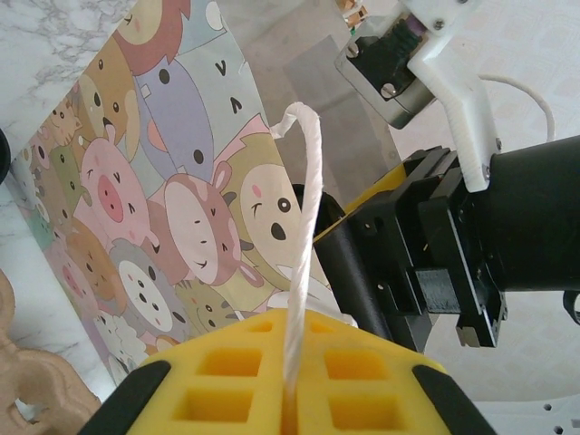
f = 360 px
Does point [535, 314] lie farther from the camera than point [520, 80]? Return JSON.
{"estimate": true}
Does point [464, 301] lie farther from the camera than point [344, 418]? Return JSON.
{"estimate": true}
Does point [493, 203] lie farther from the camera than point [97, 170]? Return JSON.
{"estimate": false}
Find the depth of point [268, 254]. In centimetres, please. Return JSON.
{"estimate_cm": 14.0}
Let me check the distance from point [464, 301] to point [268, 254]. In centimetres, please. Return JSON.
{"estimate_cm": 7.2}
